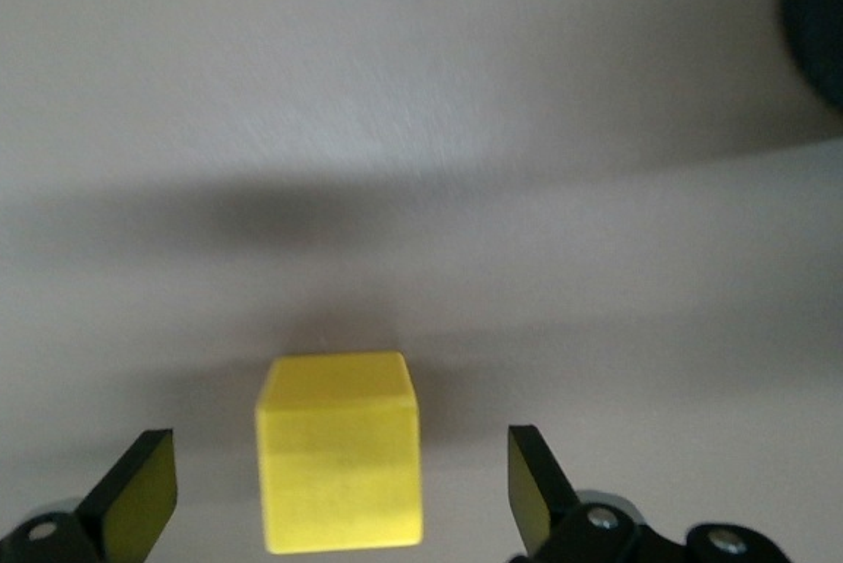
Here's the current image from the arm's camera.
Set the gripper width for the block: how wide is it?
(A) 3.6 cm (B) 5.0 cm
B
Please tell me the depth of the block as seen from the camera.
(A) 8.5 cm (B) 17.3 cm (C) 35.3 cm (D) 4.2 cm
B
